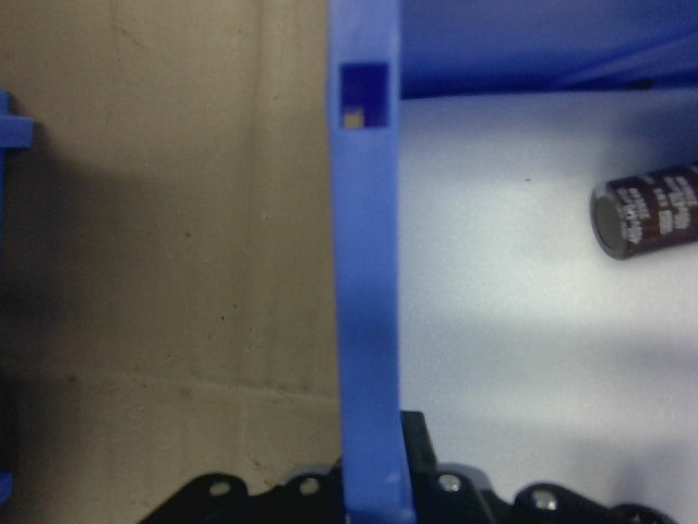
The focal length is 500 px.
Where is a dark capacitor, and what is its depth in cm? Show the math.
Position in the image: (644, 213)
Edges: (640, 175), (657, 248)
Size in the image = sqrt((657 - 640)**2 + (248 - 175)**2) = 75 px
Actual size ~ 3.0 cm
Distance from the camera = focal length * actual size / size in the image = 500 * 3.0 / 75 = 20.0 cm
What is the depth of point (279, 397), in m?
0.26
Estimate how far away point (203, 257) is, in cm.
24.3
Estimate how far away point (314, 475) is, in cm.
11.8
